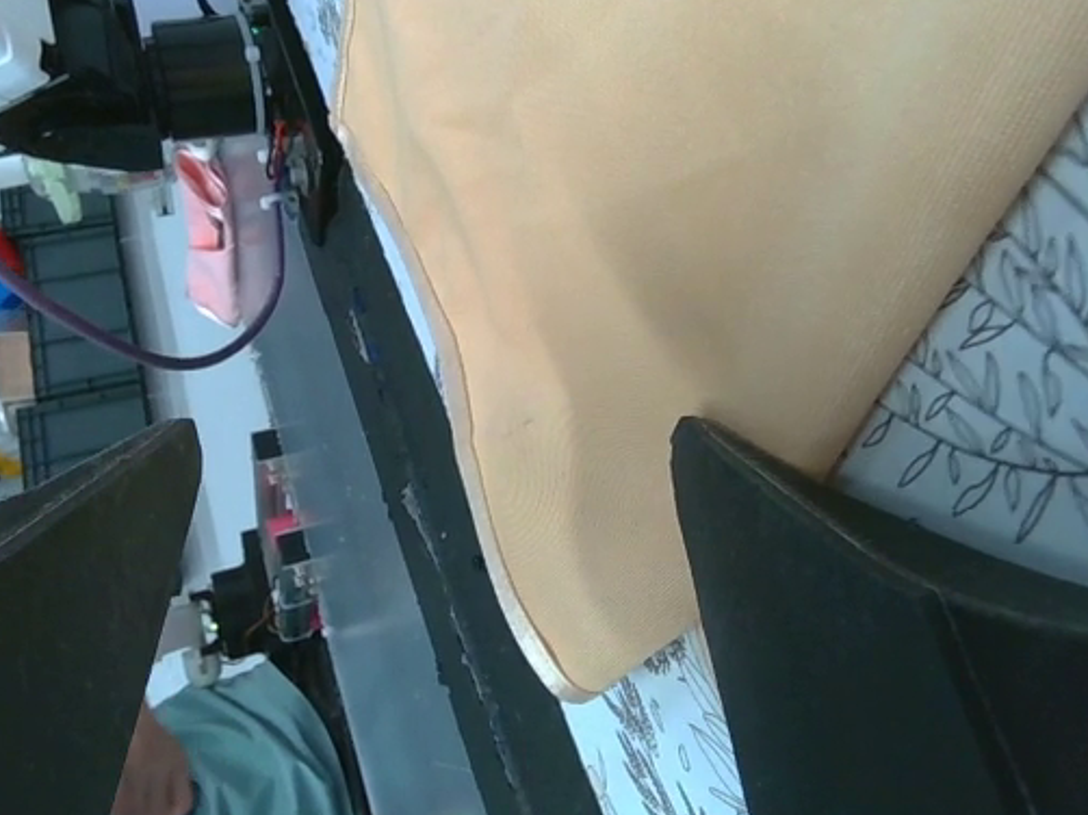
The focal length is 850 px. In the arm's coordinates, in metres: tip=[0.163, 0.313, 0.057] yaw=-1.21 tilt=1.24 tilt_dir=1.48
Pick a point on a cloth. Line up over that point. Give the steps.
Cloth: pixel (707, 74)
Spot straight below the gripper: (644, 394)
Error right in the picture: about 0.009 m
Error up in the picture: about 0.061 m
Picture right, in the arm's axes = (cos(yaw), sin(yaw)) = (cos(-1.21), sin(-1.21)) = (0.353, -0.936)
Picture up, in the arm's axes = (-sin(yaw), cos(yaw)) = (0.936, 0.353)
Move = error right * picture right + error up * picture up = 0.009 * (0.353, -0.936) + 0.061 * (0.936, 0.353) = (0.060, 0.013) m
Goal = tip + move = (0.163, 0.313) + (0.060, 0.013) = (0.223, 0.326) m
Length of the move = sqrt(0.060^2 + 0.013^2) = 0.061 m
Lined up to begin with (within 0.02 m)? 0.061 >= 0.02, so no
